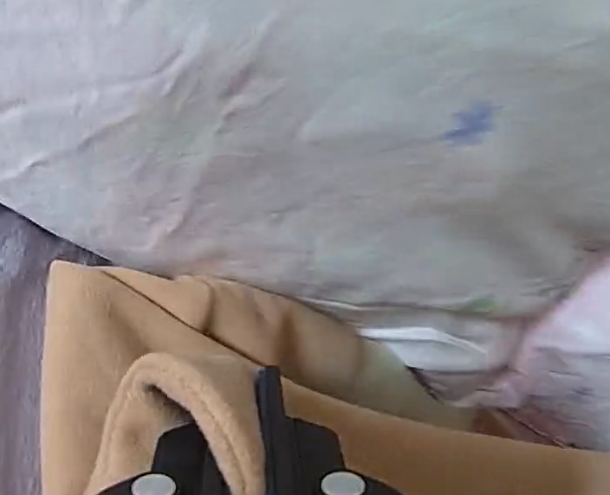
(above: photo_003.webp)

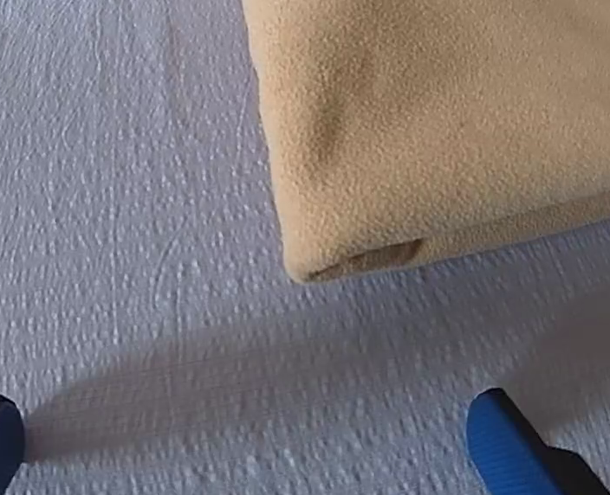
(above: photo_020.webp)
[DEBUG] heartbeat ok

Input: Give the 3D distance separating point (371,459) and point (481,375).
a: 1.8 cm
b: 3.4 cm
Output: b
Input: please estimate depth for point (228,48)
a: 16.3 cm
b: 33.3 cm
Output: a
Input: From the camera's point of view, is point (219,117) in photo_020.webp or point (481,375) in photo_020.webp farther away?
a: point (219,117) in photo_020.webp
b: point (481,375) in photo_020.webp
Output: a
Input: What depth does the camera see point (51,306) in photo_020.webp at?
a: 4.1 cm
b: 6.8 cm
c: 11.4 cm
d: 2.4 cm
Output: c
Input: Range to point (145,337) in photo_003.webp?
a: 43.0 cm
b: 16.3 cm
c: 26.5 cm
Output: b
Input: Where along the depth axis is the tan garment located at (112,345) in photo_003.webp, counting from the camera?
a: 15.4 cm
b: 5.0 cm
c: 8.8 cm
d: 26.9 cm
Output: a
